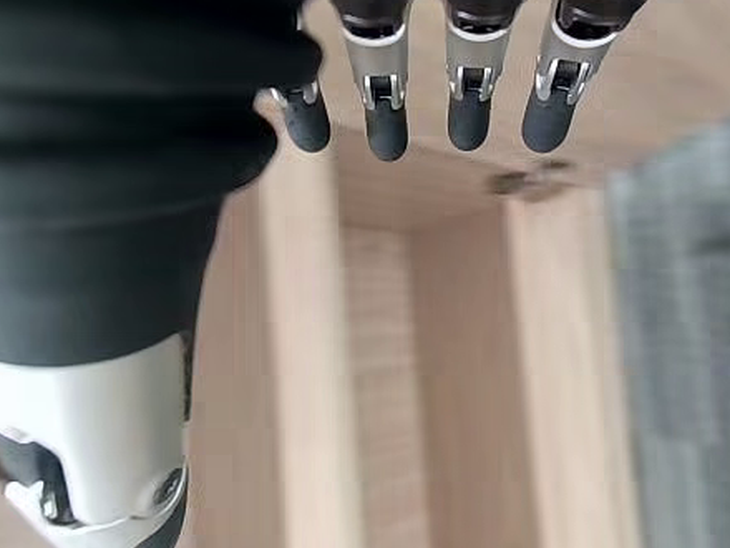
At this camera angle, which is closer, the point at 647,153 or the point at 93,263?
the point at 93,263

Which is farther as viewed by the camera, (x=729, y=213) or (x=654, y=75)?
(x=729, y=213)

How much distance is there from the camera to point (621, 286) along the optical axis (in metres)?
0.717

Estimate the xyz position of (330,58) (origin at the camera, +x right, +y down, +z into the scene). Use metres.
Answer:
(-0.023, -0.145, 0.353)

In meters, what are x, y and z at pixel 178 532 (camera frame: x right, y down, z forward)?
(-0.038, 0.052, 0.107)

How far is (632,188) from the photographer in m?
0.703

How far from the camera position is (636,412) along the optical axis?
27.84 inches

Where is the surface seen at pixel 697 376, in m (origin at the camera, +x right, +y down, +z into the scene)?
(0.408, 0.125, 0.651)

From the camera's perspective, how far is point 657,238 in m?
0.680

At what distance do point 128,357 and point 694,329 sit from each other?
728 mm

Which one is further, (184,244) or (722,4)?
(722,4)

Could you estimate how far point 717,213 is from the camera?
62.9 cm

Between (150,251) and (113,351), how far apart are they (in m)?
0.015

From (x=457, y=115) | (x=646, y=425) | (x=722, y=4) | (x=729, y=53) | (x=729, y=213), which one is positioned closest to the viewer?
(x=457, y=115)

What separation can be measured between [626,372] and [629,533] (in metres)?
0.201

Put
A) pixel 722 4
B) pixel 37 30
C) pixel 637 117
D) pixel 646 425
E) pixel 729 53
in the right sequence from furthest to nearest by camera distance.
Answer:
pixel 646 425, pixel 637 117, pixel 729 53, pixel 722 4, pixel 37 30

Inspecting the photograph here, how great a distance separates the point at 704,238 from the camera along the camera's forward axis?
25.17 inches

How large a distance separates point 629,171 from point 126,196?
2.477 ft

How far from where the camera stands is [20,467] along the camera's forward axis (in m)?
0.078

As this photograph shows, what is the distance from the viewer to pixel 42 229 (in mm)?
56

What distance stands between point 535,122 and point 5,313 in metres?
0.175

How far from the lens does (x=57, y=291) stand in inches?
2.37

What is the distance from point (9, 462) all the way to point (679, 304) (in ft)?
2.418
